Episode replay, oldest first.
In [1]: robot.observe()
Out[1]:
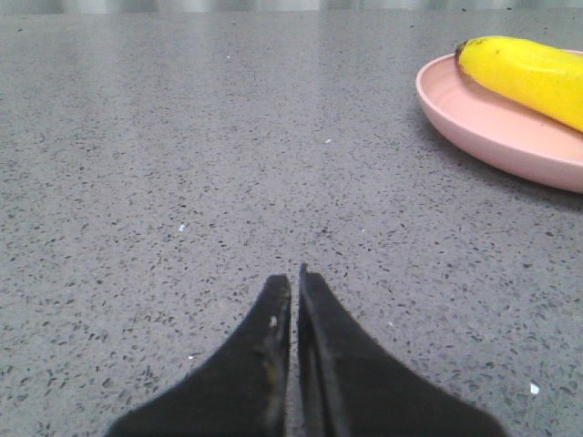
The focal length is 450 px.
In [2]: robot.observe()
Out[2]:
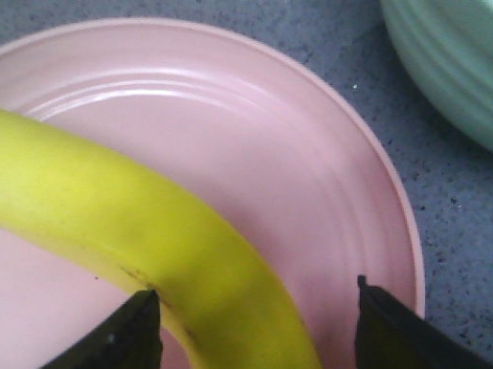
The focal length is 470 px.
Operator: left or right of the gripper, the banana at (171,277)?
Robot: left
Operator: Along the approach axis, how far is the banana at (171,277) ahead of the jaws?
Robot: about 2.1cm
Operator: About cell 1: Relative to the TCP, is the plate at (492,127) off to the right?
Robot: yes
